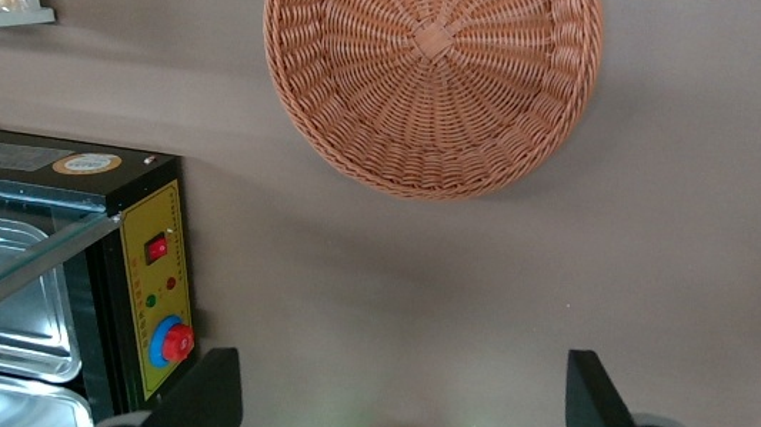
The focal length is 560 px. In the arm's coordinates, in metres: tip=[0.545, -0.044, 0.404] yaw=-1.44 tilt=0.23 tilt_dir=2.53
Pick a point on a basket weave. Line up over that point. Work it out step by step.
Basket weave: at (434, 4)
Spot straight below the gripper: (499, 100)
Gap right in the image ≈ -0.061 m
Gap up in the image ≈ 0.087 m
Image right, in the arm's axes = (cos(yaw), sin(yaw)) = (cos(-1.44), sin(-1.44)) = (0.130, -0.991)
Image up, in the arm's axes = (-sin(yaw), cos(yaw)) = (0.991, 0.130)
Move = gap right · image right + gap up · image up = -0.061 · (0.130, -0.991) + 0.087 · (0.991, 0.130) = (0.078, 0.072) m
Target = tip + move = (0.545, -0.044) + (0.078, 0.072) = (0.623, 0.028) m
Distance to move = √(0.078² + 0.072²) = 0.106 m
Lined up before moving (within 0.02 m)? 0.106 ≥ 0.02, so no
